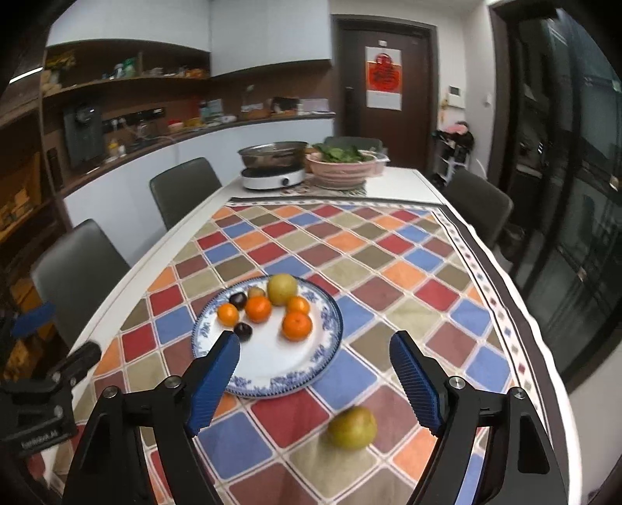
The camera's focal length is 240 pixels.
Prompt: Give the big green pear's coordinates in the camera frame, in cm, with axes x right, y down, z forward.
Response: (-4.7, 3.2, 34.4)

